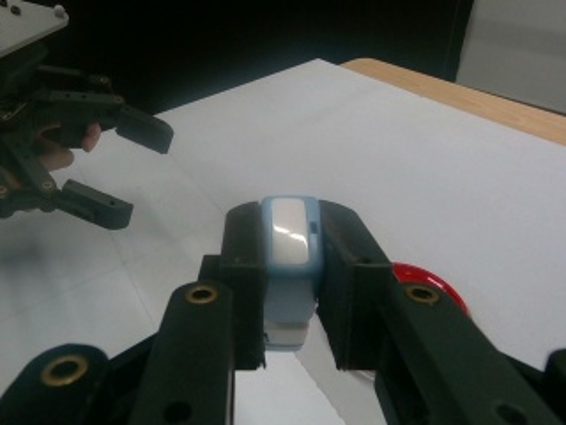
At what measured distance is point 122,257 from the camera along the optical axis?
0.986 feet

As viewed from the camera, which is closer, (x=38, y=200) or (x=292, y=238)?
(x=292, y=238)

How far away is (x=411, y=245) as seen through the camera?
292mm

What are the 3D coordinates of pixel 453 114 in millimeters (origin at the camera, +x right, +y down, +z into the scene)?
(188, -109, 438)

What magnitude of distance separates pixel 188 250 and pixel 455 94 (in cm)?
41.0

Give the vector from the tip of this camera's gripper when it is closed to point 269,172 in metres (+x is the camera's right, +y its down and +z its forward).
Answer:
(-0.014, -0.046, 0.266)

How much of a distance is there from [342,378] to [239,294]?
0.17m

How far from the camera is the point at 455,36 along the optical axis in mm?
1569

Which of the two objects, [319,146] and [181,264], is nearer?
[181,264]

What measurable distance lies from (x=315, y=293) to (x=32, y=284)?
0.28 metres

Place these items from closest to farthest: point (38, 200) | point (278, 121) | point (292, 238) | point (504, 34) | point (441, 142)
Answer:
point (292, 238), point (38, 200), point (441, 142), point (278, 121), point (504, 34)

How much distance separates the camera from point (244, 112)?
1.579 feet

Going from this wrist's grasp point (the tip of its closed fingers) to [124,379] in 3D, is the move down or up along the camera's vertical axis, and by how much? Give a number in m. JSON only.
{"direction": "down", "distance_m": 0.021}

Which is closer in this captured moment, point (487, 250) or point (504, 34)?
point (487, 250)

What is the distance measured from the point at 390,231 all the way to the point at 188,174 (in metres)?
0.20

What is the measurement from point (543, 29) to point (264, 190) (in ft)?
4.96

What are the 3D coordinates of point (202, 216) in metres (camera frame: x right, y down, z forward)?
(-0.071, 0.004, 0.334)

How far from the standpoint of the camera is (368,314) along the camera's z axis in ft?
0.25

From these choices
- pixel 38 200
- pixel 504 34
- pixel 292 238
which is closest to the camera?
pixel 292 238

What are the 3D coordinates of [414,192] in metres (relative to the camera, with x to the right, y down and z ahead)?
(0.112, -0.017, 0.339)

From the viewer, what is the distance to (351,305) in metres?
0.08

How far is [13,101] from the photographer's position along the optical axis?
217 millimetres

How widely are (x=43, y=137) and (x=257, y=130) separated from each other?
233 mm

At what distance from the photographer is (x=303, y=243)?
9.1cm

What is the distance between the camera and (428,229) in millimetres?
304

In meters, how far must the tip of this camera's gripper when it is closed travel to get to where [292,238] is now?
0.02

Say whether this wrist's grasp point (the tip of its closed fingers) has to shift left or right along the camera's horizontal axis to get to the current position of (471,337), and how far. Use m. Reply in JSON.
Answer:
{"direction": "right", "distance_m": 0.029}
